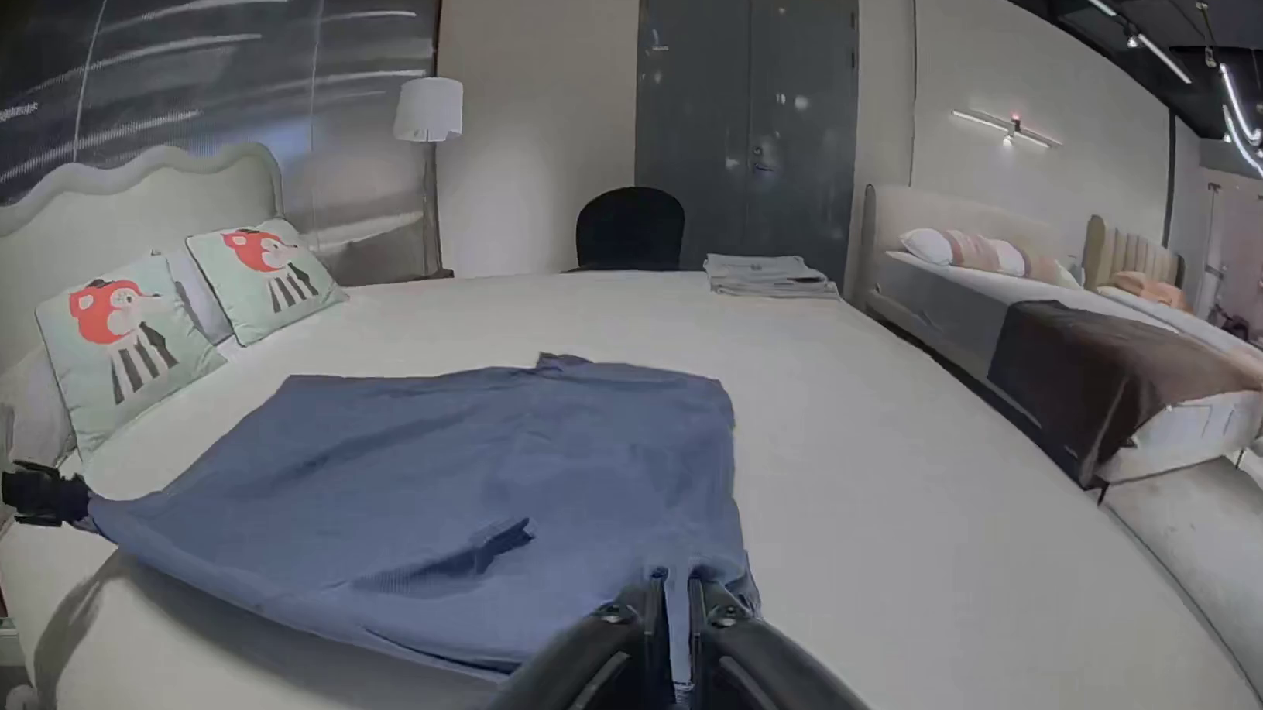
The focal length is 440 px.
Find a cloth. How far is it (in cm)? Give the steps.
Position in the image: (788, 276)
Opposite edges: (707, 274), (826, 277)
Size in pixels = √((826 − 707)² + (277 − 274)²) = 119 px
True size ≈ 29.0 cm
Distance from the camera = focal length × true size / size in pixels = 440 × 29.0 / 119 = 107.2 cm
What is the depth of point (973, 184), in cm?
252.3
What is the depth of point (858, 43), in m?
2.150
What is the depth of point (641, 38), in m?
2.128
